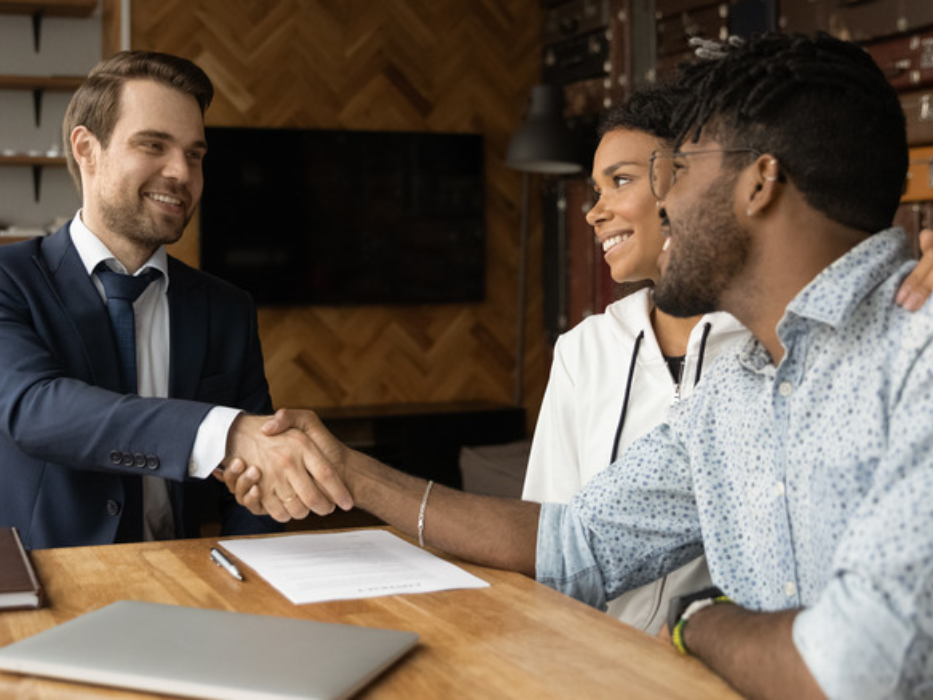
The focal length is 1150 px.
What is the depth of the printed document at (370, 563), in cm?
141.7
